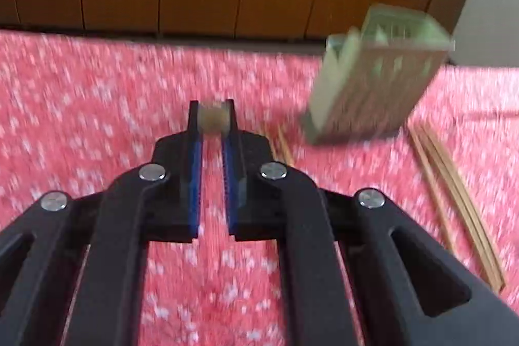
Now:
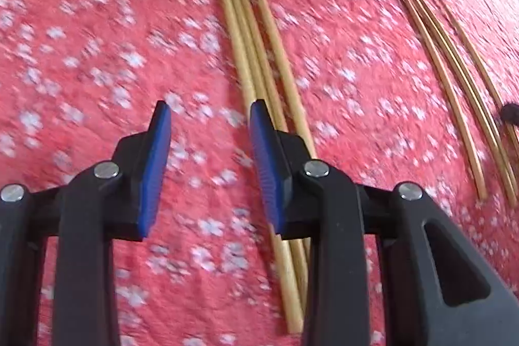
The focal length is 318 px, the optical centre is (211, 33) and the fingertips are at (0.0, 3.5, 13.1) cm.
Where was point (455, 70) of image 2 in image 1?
[451, 195]
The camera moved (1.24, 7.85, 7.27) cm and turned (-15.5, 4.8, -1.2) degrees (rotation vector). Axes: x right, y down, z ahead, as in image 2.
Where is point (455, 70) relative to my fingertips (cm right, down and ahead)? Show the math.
In image 1: (451, 195)
Lens distortion: too large to triangulate
Depth ~ 24.0 cm
Right of the camera ~ 23.7 cm
Down from the camera ~ 3.6 cm
From the fingertips = (right, down, depth) - fingertips = (23.7, 3.6, 24.0) - (0.0, 3.5, 13.1) = (23.7, 0.1, 10.9) cm
If I closed now, would that point be between the fingertips? no
